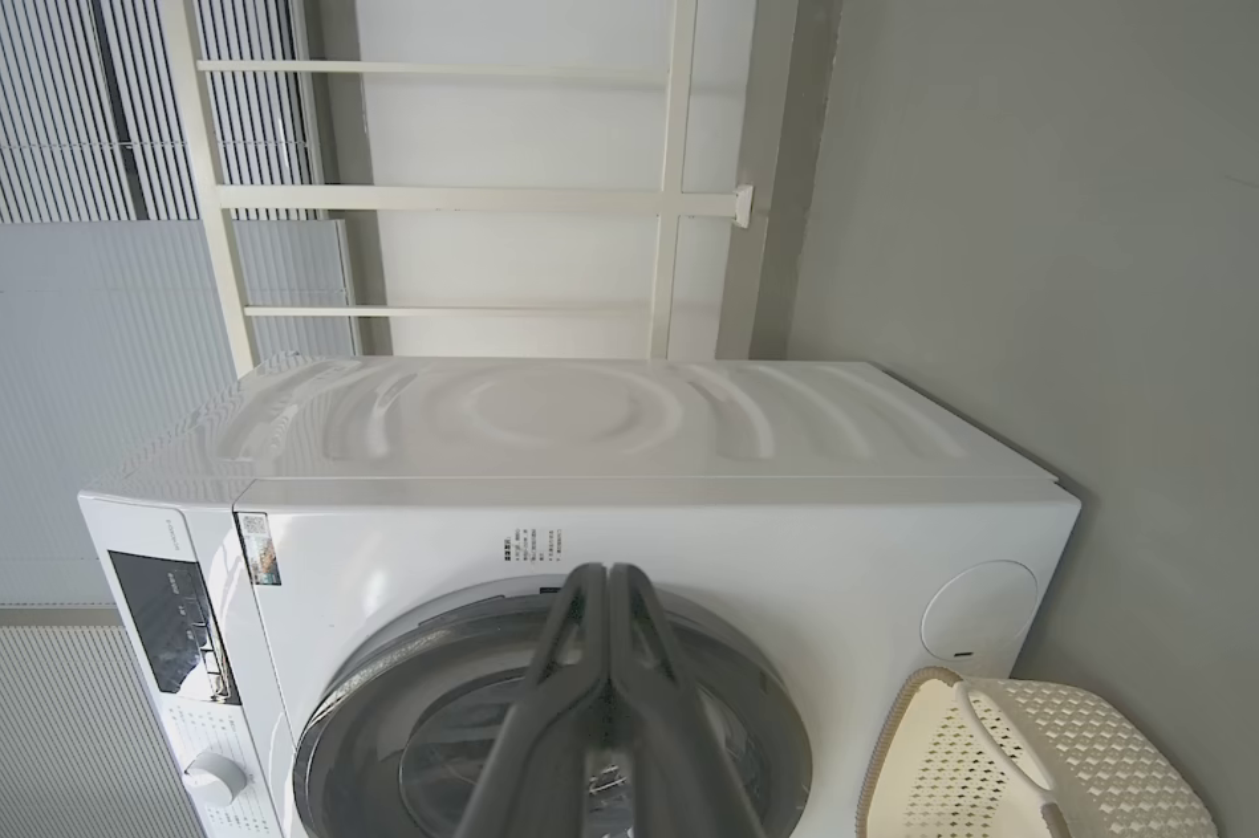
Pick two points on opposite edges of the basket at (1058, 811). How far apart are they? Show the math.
Physical size ~ 28.6 cm
Edge pixels: (859, 811), (1207, 811)
Size in pixels = 1207 - 859 = 348 px
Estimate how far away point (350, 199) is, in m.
1.060
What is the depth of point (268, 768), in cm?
58.6
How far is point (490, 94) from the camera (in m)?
1.082
